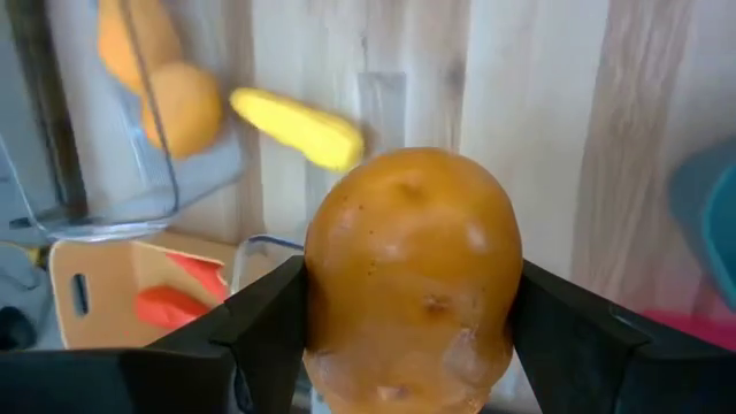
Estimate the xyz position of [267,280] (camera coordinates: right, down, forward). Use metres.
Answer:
(-0.025, 0.016, 0.088)

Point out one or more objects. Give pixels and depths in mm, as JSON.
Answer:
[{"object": "round orange-brown fruit", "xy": [409, 270], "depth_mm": 83}]

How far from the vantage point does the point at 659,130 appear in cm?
25.3

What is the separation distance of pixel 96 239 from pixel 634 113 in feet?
1.35

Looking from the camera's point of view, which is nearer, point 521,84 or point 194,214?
point 521,84

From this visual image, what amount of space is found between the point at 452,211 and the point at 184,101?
0.28m

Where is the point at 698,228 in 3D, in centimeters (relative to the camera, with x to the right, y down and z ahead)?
(23.2, 1.2, 26.1)

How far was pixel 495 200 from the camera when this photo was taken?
8.9 cm

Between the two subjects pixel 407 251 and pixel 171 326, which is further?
pixel 171 326

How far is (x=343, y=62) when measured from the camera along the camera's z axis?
0.30 meters

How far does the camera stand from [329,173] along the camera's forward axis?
1.074 feet

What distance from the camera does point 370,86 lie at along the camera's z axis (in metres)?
0.30

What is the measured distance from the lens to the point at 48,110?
0.38m

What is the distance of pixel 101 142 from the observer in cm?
38.6

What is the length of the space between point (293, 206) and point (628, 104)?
0.27 metres

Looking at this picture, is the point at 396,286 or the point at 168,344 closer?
the point at 168,344

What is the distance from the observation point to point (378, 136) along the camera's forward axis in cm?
30.7

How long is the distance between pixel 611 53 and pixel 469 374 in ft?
0.84
